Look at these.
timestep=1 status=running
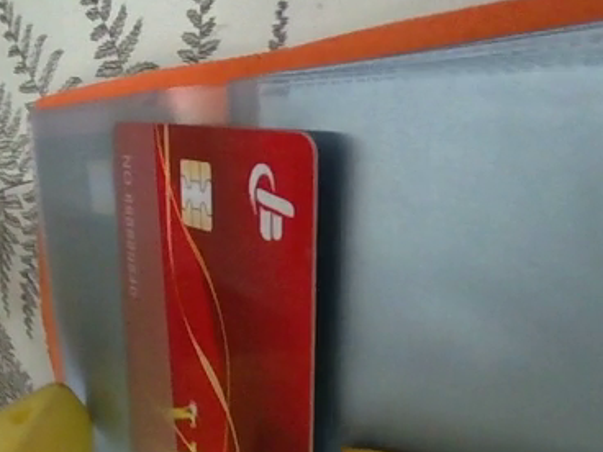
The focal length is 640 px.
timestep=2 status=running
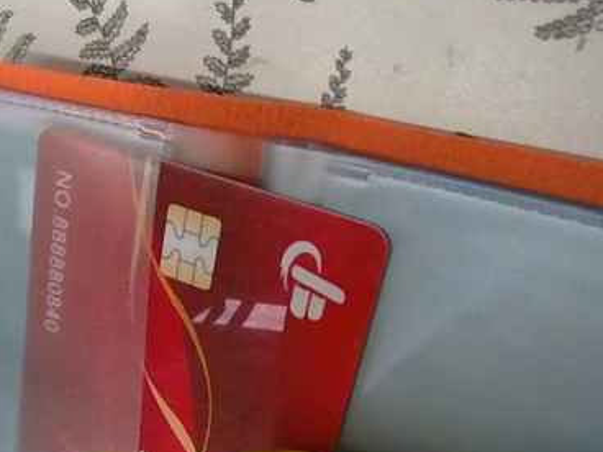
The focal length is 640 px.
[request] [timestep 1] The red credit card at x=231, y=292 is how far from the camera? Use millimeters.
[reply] I'd estimate 102 millimetres.
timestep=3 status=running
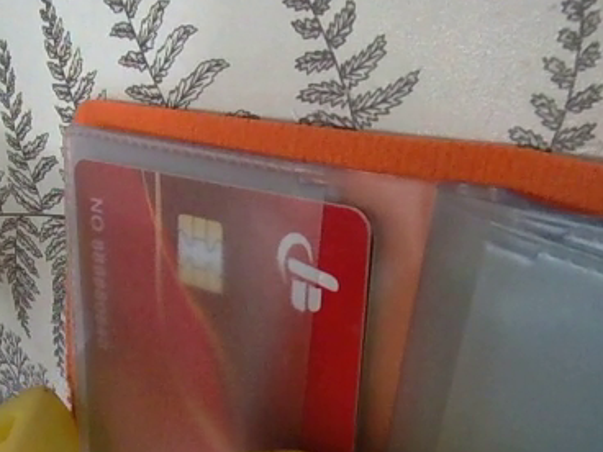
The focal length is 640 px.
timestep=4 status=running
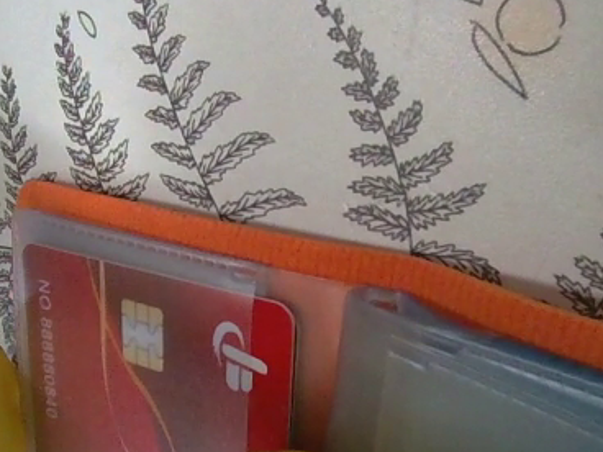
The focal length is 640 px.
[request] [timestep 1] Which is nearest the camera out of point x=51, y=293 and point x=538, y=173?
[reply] I'd say point x=538, y=173.
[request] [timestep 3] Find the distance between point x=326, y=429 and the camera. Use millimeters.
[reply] I'd estimate 90 millimetres.
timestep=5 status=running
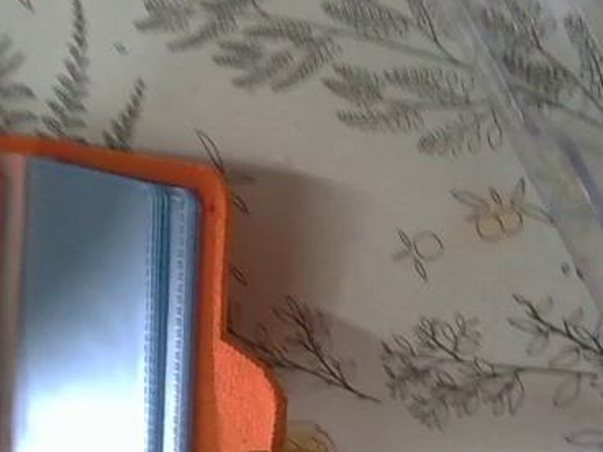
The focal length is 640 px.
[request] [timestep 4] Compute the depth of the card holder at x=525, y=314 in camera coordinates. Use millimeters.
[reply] Somewhere near 76 millimetres.
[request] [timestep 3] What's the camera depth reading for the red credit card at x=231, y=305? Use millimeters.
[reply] Estimated at 93 millimetres.
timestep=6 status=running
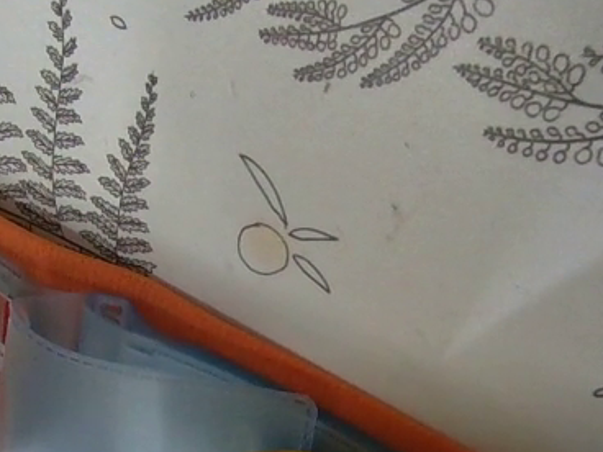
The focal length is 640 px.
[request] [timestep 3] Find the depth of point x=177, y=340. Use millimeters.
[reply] Its depth is about 100 millimetres.
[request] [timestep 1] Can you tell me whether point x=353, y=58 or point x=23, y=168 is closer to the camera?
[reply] It looks like point x=353, y=58 is nearer.
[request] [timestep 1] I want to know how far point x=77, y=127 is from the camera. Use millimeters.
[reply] I'd say 138 millimetres.
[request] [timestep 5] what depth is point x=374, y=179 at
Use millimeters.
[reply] Somewhere near 137 millimetres.
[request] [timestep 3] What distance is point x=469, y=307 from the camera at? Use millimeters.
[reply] Estimated at 77 millimetres.
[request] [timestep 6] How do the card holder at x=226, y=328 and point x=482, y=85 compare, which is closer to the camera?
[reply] That's point x=482, y=85.
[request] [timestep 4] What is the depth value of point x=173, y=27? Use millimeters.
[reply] About 95 millimetres.
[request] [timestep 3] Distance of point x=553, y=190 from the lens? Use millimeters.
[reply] 71 millimetres or so.
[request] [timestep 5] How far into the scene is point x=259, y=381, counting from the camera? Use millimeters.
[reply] It's roughly 121 millimetres from the lens.
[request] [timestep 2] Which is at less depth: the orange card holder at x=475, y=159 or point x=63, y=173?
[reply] It looks like the orange card holder at x=475, y=159 is nearer.
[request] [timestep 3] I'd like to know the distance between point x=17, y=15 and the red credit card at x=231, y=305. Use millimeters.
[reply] Around 73 millimetres.
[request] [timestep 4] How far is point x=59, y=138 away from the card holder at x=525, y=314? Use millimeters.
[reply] 82 millimetres or so.
